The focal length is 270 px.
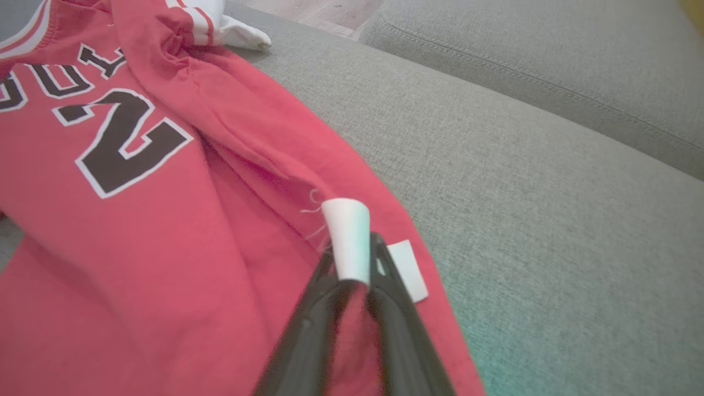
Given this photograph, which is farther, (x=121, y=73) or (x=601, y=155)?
(x=601, y=155)

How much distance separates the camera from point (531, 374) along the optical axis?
10.4cm

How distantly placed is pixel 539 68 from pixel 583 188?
0.801ft

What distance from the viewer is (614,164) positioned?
184 mm

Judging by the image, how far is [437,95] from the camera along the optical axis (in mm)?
205

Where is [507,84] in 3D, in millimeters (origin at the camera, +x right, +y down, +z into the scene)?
(195, -169, 334)

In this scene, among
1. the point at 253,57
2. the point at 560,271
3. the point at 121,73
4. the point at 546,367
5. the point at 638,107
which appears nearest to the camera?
the point at 546,367

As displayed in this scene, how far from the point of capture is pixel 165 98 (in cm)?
13.6

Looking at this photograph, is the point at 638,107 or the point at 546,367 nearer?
the point at 546,367

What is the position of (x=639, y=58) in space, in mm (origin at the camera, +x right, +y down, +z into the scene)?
(369, -207, 323)

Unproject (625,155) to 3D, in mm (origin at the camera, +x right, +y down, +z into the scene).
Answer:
(204, -47, 193)

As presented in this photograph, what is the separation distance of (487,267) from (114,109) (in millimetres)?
199

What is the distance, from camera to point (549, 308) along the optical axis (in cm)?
11.8

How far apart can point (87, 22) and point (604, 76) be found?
0.519 metres

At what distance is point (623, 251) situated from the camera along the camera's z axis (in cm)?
13.9

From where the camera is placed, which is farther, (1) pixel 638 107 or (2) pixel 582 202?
(1) pixel 638 107

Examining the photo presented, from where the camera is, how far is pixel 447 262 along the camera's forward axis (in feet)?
0.411

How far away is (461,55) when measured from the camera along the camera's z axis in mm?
340

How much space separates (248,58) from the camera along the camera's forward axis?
20.8 centimetres

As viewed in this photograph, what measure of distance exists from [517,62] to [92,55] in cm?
41.5

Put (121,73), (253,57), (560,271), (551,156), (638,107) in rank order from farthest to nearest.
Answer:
1. (638,107)
2. (253,57)
3. (551,156)
4. (121,73)
5. (560,271)

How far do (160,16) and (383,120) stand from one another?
0.156 m
